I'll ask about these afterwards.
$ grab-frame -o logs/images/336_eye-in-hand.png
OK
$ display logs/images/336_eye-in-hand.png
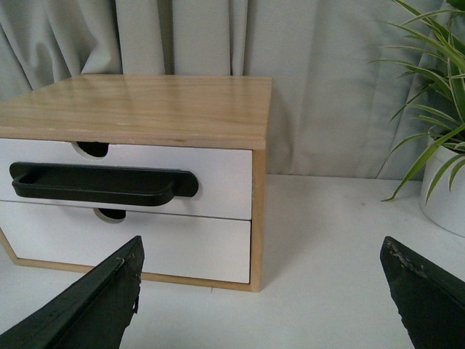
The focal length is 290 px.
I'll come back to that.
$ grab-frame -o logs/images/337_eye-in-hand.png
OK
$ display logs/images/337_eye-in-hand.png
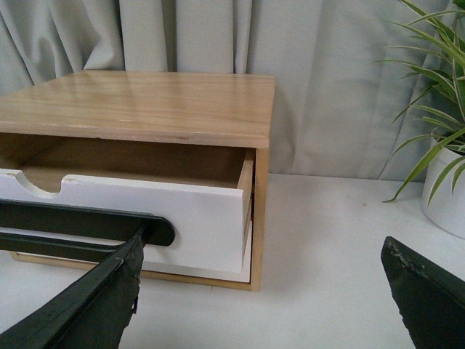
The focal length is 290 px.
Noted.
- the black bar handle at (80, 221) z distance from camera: 23 cm
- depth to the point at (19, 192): 23 cm
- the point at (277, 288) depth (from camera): 37 cm
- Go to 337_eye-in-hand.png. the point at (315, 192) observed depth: 56 cm
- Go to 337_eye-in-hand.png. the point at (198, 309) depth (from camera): 34 cm
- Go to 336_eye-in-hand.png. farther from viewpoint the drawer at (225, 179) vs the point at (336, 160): the point at (336, 160)
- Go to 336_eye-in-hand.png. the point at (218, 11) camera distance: 44 cm
